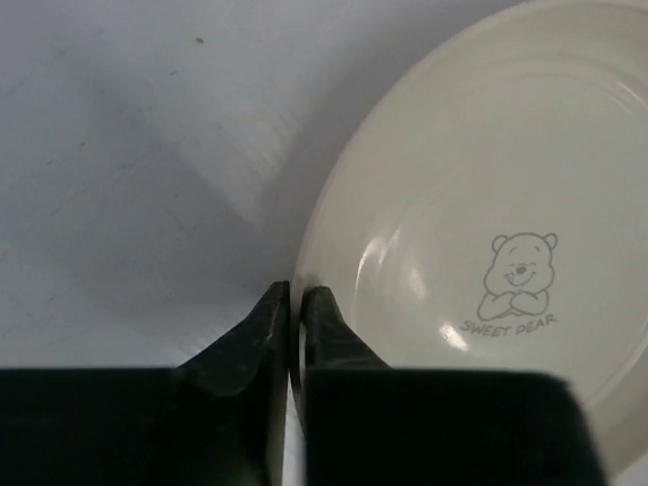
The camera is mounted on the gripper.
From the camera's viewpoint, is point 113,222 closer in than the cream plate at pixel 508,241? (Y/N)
Y

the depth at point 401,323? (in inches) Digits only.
6.5

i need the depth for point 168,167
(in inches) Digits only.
5.2

